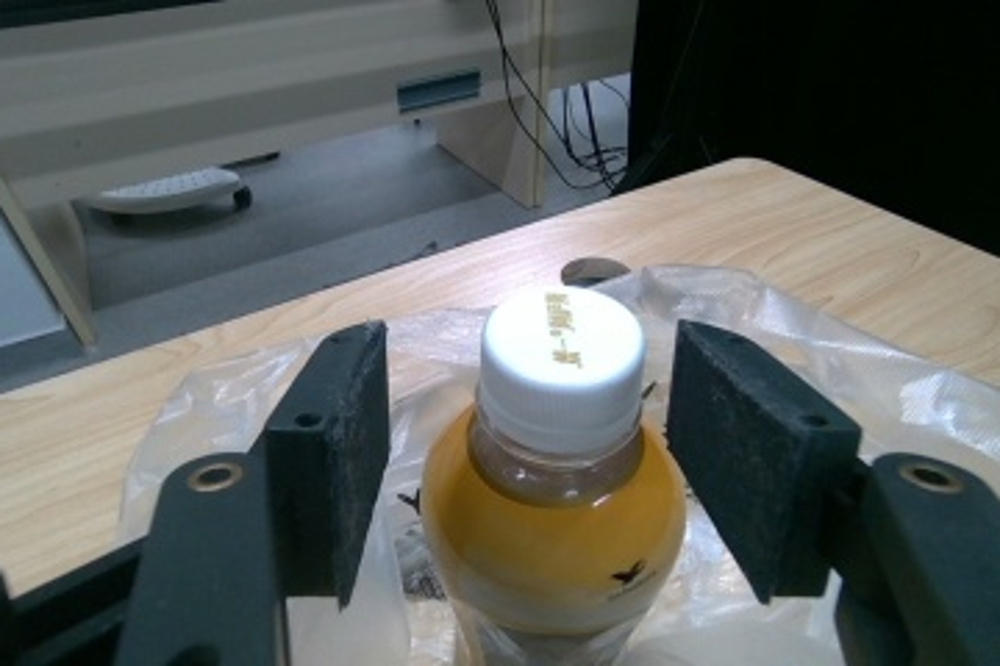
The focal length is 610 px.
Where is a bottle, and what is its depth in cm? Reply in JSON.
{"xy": [554, 517], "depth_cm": 11.3}
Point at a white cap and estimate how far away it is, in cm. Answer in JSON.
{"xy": [562, 334], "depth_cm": 10.7}
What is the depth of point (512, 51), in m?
1.423
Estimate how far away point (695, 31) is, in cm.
122.1
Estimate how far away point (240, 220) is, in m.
1.713
